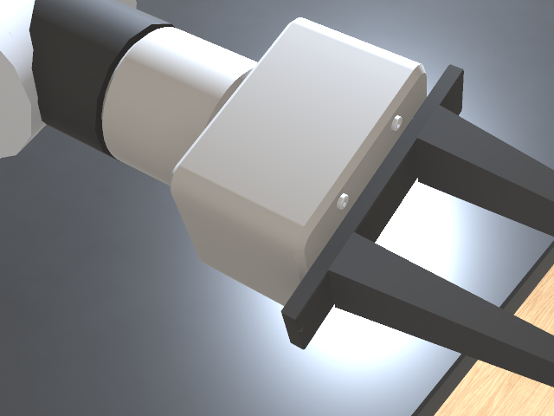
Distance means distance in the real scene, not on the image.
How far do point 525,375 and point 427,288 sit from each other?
40mm

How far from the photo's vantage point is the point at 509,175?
0.301 m

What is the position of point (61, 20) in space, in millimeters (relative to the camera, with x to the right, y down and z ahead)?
(-79, -69, 343)

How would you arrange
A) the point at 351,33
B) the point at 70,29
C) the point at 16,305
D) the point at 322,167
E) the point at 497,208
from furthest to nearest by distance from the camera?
the point at 351,33 → the point at 16,305 → the point at 70,29 → the point at 497,208 → the point at 322,167

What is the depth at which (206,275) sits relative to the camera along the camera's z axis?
571 mm

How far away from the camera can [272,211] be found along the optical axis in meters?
0.284

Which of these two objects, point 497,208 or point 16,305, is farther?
point 16,305

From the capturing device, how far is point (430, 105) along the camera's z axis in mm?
319

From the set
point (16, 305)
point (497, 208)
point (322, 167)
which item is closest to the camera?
point (322, 167)

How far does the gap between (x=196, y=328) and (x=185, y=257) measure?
0.057m

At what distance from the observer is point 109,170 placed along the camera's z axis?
0.643 meters

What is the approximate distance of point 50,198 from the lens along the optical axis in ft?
2.041

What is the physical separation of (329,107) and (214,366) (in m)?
0.254

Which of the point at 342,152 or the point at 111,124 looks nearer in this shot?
the point at 342,152

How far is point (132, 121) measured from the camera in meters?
0.326

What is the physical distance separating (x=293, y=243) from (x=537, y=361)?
0.079 meters

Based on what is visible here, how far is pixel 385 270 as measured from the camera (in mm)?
287

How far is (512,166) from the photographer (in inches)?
11.90

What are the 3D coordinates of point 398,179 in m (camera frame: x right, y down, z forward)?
(0.041, -0.009, 0.313)

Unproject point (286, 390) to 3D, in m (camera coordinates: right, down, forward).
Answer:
(0.005, 0.099, 0.508)

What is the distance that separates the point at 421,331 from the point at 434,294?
1.8 centimetres

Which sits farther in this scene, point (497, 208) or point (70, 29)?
point (70, 29)

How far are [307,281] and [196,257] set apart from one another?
0.976ft
